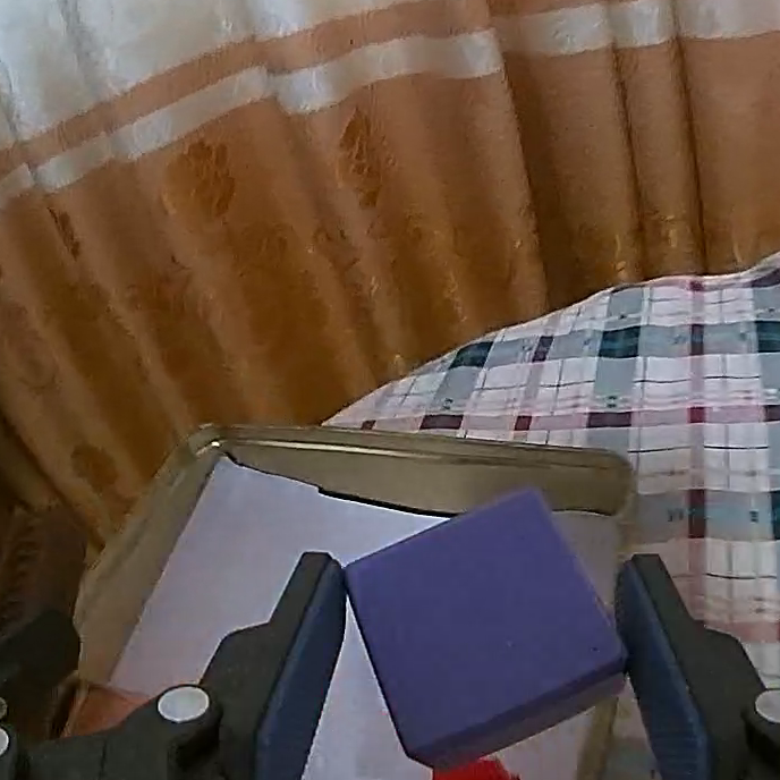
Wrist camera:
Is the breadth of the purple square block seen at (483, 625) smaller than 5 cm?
Yes
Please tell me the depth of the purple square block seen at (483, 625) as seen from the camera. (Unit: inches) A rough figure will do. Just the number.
4
